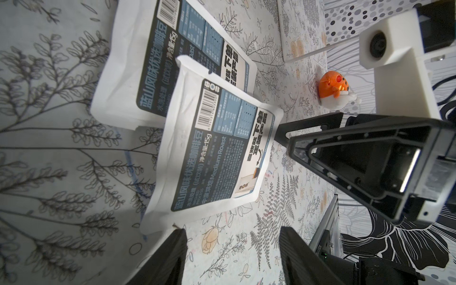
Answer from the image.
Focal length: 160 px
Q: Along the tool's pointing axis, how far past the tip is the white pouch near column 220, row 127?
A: 3.7 centimeters
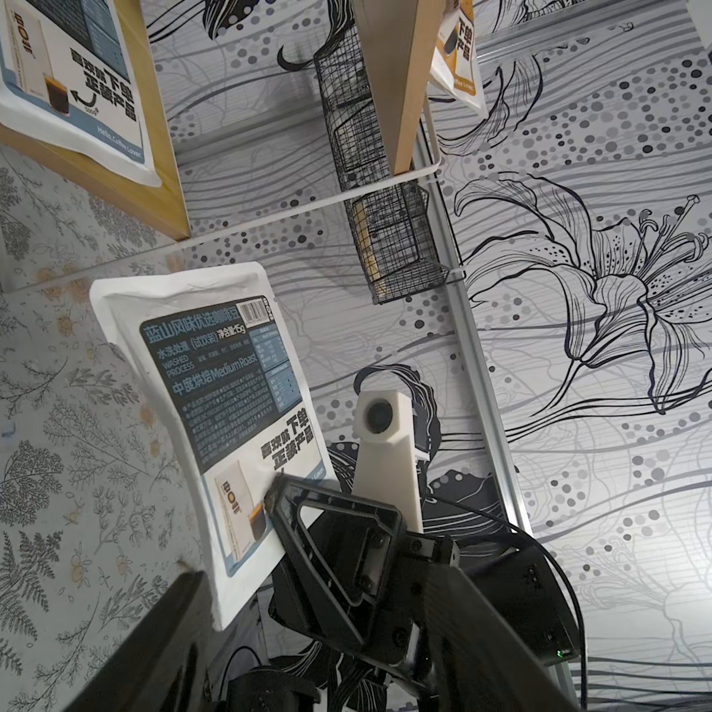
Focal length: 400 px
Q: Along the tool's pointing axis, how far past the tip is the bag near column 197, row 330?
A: 9.8 centimeters
